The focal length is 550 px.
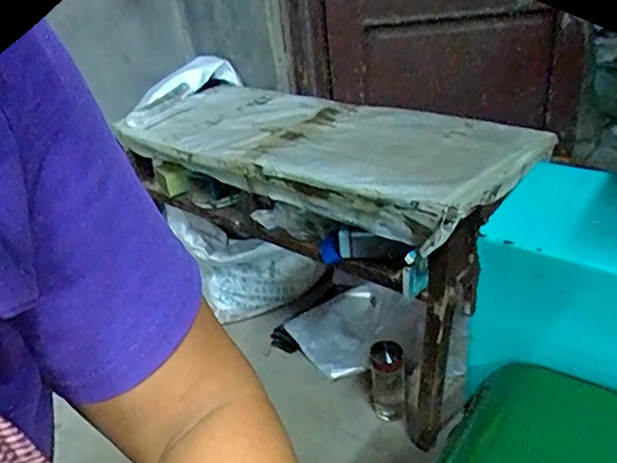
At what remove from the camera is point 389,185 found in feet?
2.892

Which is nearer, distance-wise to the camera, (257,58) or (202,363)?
(202,363)

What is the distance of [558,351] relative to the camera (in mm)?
363

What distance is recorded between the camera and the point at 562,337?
356mm

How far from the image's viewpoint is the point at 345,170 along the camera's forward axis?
98.3 centimetres

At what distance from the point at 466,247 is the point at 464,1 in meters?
0.546

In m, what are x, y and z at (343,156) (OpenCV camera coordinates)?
(0.068, -0.145, 1.052)

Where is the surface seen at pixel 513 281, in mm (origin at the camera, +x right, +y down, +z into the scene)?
(134, 33, 356)

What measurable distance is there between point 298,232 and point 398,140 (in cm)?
27.3

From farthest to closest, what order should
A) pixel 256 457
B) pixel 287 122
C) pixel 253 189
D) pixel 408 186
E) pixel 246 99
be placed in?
pixel 246 99 > pixel 287 122 > pixel 253 189 > pixel 408 186 > pixel 256 457

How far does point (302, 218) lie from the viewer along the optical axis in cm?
103.2

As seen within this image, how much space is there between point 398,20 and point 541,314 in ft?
4.058

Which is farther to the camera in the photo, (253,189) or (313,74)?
(313,74)

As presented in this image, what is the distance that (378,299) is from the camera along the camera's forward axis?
1.423 metres

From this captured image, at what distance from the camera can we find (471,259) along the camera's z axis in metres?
0.863

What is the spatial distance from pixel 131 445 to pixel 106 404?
33mm

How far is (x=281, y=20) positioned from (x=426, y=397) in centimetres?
100.4

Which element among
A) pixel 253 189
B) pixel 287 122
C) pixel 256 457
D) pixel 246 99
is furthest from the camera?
pixel 246 99

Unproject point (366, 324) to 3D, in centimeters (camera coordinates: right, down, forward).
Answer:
(15.3, 24.4, 143.6)

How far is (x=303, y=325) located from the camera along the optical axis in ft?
4.578

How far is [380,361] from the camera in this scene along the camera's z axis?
3.705 ft

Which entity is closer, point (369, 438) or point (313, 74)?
point (369, 438)

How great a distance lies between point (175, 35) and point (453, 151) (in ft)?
3.137
